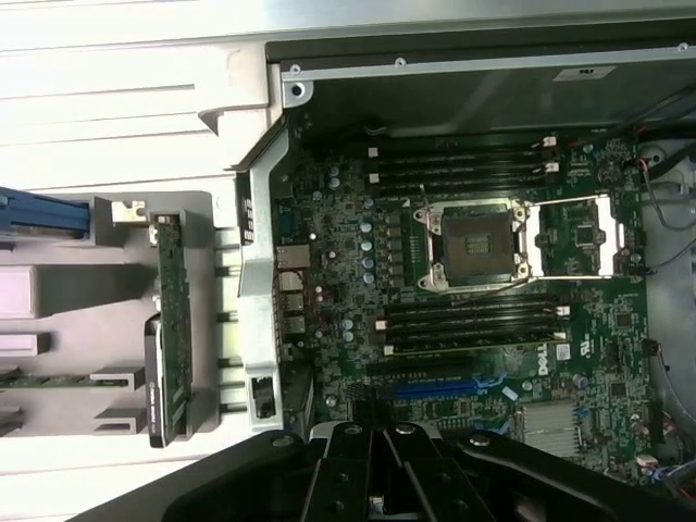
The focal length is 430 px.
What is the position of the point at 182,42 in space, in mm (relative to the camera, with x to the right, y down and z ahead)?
(-142, -193, 366)

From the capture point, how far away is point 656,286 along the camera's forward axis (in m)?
0.373

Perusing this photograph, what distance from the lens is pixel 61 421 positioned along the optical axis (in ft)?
1.193

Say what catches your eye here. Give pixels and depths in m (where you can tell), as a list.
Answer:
- CPU socket [473,249]: 0.352 m
- case [489,103]: 0.288 m
- motherboard [326,228]: 0.352 m
- gpu [173,325]: 0.304 m
- tray [77,315]

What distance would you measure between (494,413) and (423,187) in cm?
19.8

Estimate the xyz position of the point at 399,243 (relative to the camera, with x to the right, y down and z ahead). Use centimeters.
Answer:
(4.3, -1.9, 34.6)

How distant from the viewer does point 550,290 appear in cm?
35.5

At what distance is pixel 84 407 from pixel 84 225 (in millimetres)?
160

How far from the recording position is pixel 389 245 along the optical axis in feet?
1.135

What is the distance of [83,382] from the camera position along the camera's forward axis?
345 mm

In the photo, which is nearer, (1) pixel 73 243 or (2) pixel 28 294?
(2) pixel 28 294

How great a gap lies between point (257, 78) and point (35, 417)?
0.353m

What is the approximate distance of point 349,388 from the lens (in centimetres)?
35.5

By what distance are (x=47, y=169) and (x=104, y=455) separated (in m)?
0.255

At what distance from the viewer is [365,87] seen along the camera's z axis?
8.75 inches

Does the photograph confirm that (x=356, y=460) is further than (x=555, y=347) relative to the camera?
No

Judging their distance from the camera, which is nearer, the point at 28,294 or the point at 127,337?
the point at 28,294

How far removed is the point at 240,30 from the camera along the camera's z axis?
1.200 ft
